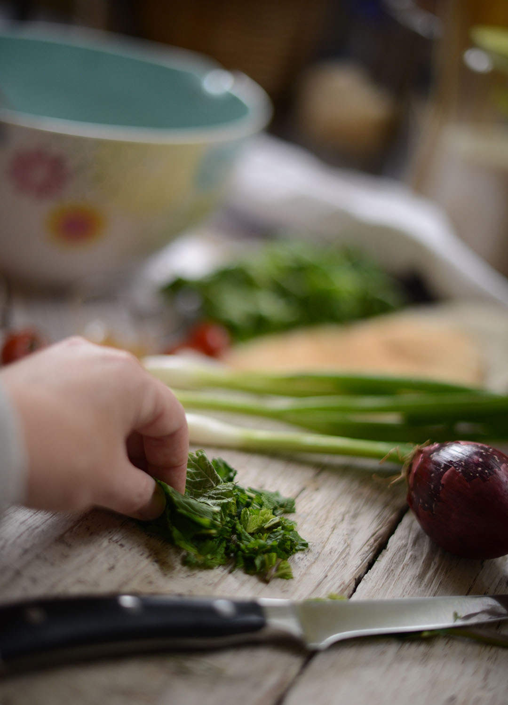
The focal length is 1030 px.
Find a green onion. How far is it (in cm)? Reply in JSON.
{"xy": [286, 383], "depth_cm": 67.6}
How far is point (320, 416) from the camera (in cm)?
63.2
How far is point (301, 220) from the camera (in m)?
1.009
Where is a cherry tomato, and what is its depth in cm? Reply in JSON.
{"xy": [204, 340], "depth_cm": 79.6}
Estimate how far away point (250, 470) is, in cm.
58.6
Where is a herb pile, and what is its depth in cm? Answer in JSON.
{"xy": [290, 289], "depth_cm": 88.6}
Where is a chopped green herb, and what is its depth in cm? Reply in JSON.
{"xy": [228, 522], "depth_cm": 51.6}
